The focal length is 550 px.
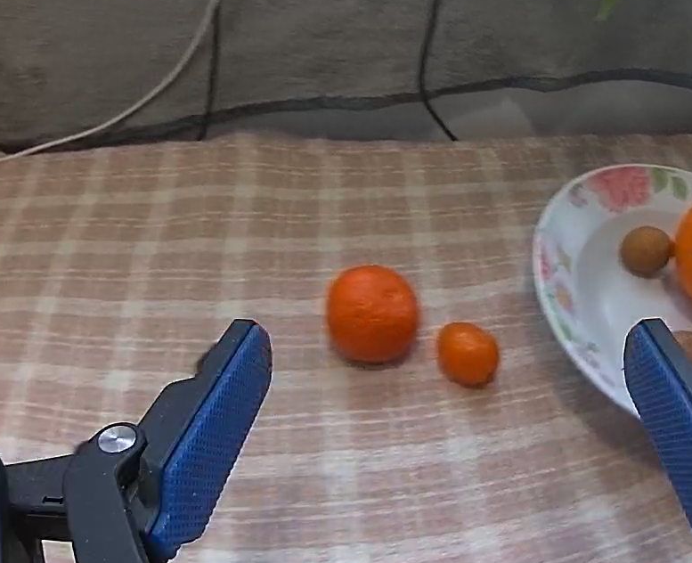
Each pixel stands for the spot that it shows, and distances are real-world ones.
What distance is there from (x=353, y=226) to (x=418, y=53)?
0.392 feet

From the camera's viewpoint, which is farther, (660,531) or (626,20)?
(626,20)

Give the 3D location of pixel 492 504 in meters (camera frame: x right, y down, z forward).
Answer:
(0.053, 0.089, 0.197)

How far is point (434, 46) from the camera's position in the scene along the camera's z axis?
31.1 centimetres

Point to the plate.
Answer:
(552, 278)

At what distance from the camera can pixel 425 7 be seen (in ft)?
0.95

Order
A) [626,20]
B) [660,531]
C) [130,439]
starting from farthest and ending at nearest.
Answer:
[626,20] → [660,531] → [130,439]

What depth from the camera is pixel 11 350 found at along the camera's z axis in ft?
0.76

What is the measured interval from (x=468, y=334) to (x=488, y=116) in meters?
0.19

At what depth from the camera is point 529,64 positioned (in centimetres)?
32.4

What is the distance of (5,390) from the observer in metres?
0.22

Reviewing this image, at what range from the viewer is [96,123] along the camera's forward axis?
0.34 metres

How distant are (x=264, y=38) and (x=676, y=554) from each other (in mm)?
340

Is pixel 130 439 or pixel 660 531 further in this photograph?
pixel 660 531

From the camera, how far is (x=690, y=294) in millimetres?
230

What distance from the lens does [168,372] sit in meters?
0.23

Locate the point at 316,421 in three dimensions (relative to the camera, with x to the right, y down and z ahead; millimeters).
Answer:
(-13, 58, 222)

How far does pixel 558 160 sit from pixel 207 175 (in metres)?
0.22
